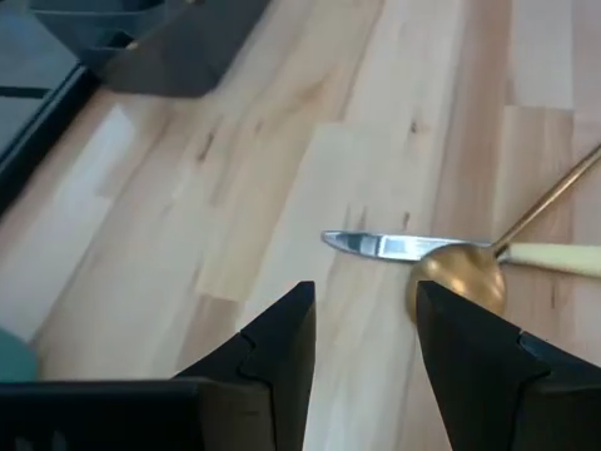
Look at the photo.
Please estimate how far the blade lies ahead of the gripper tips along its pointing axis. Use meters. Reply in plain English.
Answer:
Roughly 0.123 m.
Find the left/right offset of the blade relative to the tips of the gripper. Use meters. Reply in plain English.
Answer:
0.030 m right to line up with the blade.
